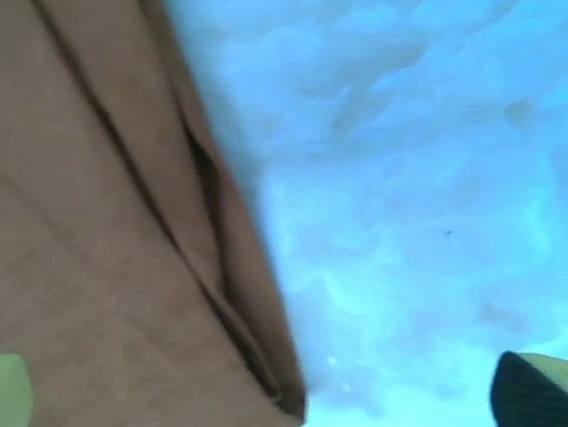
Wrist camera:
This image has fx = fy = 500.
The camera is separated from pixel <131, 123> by 201mm.
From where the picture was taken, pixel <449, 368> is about 204mm away.
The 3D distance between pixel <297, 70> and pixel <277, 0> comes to 34mm.
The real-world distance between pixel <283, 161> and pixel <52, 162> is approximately 104mm.
